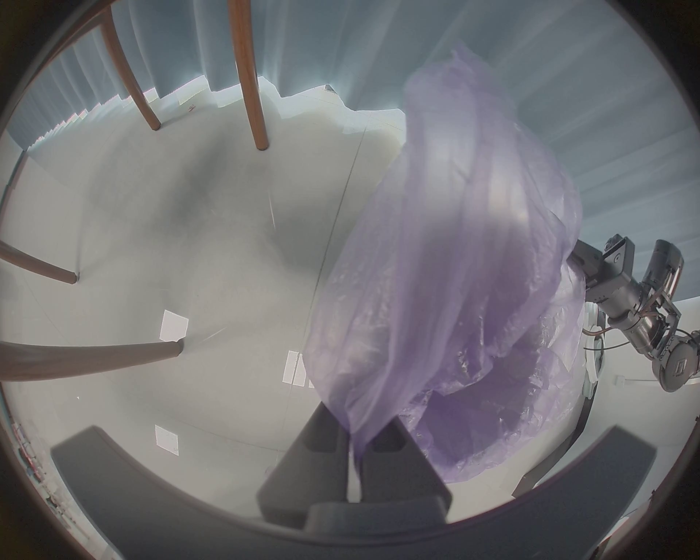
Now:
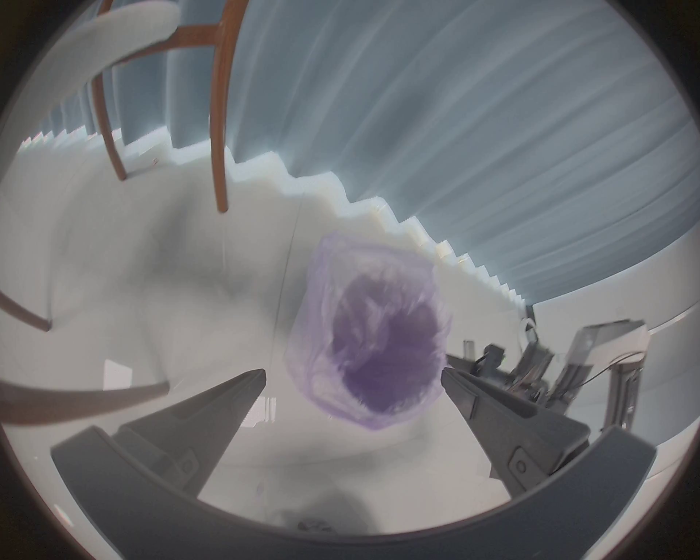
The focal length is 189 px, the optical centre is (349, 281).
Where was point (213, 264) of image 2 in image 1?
[248, 204]
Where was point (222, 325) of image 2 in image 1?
[251, 276]
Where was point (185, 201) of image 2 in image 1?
[223, 139]
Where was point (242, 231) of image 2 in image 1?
[287, 167]
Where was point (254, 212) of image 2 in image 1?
[303, 146]
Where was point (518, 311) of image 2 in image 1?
[592, 313]
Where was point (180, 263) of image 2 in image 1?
[211, 204]
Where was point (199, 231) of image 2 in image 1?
[236, 169]
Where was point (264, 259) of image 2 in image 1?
[312, 200]
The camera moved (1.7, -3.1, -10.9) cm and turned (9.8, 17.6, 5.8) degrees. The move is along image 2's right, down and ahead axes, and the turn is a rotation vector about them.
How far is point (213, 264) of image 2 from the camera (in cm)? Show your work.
In image 1: (248, 204)
Lens distortion: too large to triangulate
Estimated depth ~ 36.5 cm
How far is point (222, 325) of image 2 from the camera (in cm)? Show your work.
In image 1: (251, 276)
Lens distortion: too large to triangulate
Estimated depth ~ 34.2 cm
